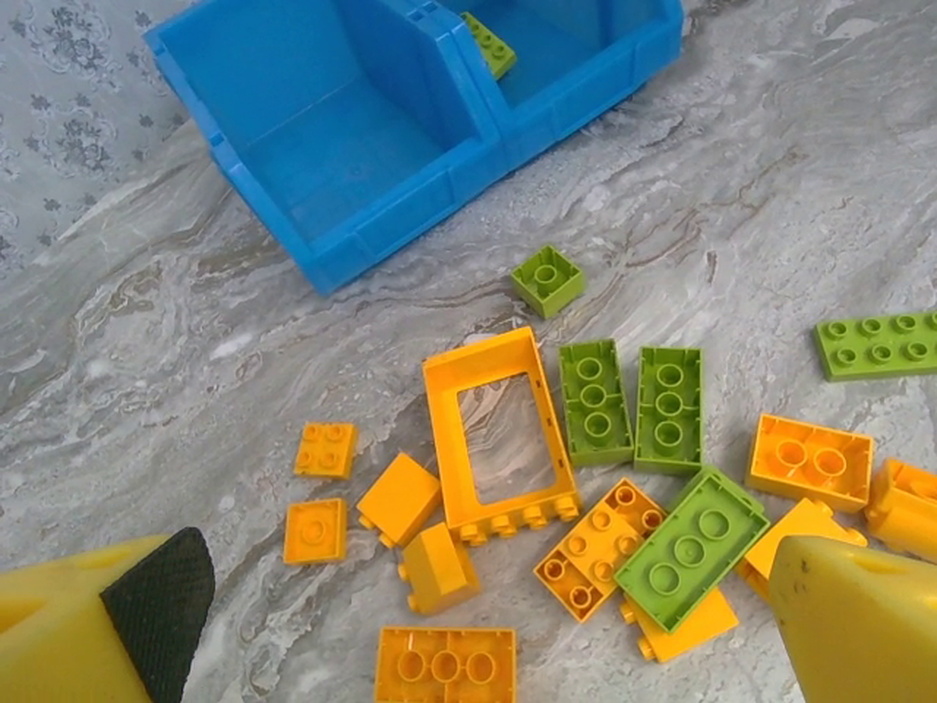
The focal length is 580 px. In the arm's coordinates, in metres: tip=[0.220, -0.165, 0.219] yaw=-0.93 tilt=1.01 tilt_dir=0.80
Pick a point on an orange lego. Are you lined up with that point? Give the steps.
Orange lego: pixel (801, 460)
Spot straight below the gripper: (593, 653)
Gap right in the image ≈ 0.105 m
Gap up in the image ≈ 0.077 m
Image right, in the arm's axes = (cos(yaw), sin(yaw)) = (cos(-0.93), sin(-0.93)) = (0.598, -0.802)
Image up, in the arm's axes = (-sin(yaw), cos(yaw)) = (0.802, 0.598)
Move = gap right × image right + gap up × image up = 0.105 × (0.598, -0.802) + 0.077 × (0.802, 0.598) = (0.125, -0.038) m
Goal = tip + move = (0.220, -0.165) + (0.125, -0.038) = (0.345, -0.203) m
Distance to move = √(0.125² + (-0.038)²) = 0.131 m
Lined up (within 0.02 m)? 0.131 ≥ 0.02, so no
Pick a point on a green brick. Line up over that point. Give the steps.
Green brick: pixel (713, 523)
Spot straight below the gripper: (593, 653)
Gap right in the image ≈ 0.059 m
Gap up in the image ≈ 0.049 m
Image right, in the arm's axes = (cos(yaw), sin(yaw)) = (cos(-0.93), sin(-0.93)) = (0.598, -0.802)
Image up, in the arm's axes = (-sin(yaw), cos(yaw)) = (0.802, 0.598)
Move = gap right × image right + gap up × image up = 0.059 × (0.598, -0.802) + 0.049 × (0.802, 0.598) = (0.075, -0.018) m
Goal = tip + move = (0.220, -0.165) + (0.075, -0.018) = (0.295, -0.183) m
Distance to move = √(0.075² + (-0.018)²) = 0.077 m
Lined up to begin with (within 0.02 m)? 0.077 ≥ 0.02, so no
